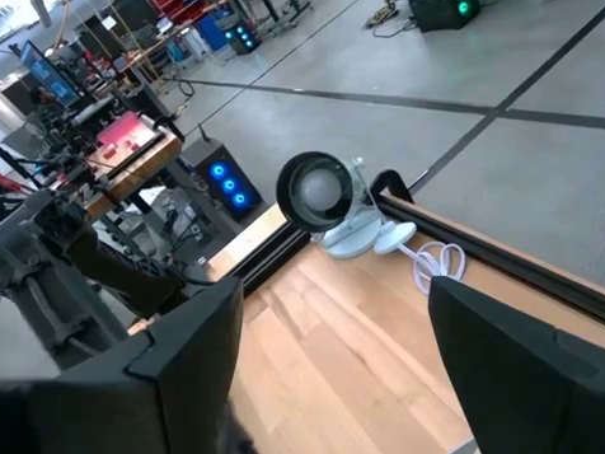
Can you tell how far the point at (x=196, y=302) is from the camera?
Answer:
approx. 0.09 m
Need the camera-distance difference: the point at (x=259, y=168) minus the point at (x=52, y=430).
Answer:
approx. 3.17 m
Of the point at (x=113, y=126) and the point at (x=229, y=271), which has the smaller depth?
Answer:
the point at (x=229, y=271)
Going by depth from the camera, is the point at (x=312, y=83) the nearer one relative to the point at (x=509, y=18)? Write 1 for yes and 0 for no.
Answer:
0
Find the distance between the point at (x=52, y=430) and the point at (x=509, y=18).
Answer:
approx. 3.51 m
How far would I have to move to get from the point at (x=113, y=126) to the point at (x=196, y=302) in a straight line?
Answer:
approx. 2.93 m
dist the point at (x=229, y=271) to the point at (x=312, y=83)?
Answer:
approx. 3.55 m
